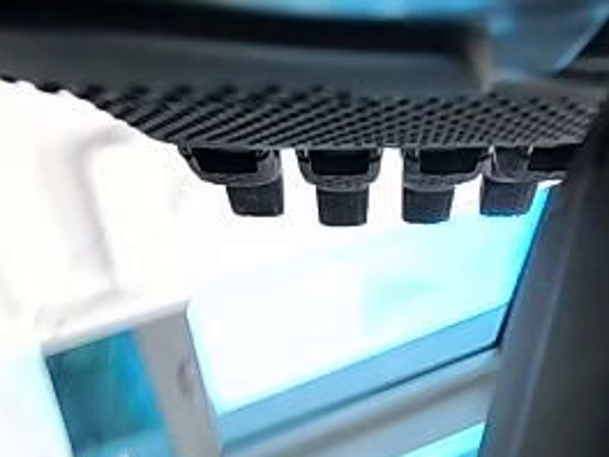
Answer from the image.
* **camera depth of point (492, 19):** 5 cm
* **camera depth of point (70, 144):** 82 cm
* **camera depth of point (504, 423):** 6 cm
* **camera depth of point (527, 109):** 6 cm
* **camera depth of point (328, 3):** 5 cm
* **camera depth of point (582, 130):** 7 cm
